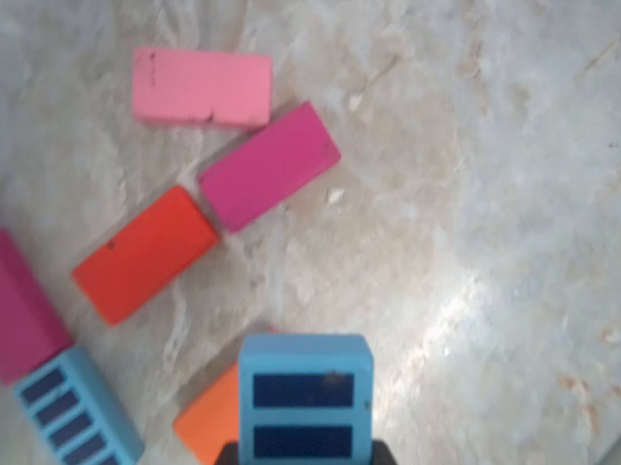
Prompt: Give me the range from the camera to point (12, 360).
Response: 0.171m.

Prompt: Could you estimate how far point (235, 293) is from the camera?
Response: 0.188m.

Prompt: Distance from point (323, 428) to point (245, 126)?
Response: 0.131m.

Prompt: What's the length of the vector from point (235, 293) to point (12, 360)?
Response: 0.101m.

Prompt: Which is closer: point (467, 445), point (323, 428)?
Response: Point (323, 428).

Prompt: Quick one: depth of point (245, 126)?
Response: 0.176m.

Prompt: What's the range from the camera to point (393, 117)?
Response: 0.191m.

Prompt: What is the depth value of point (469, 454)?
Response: 0.195m.

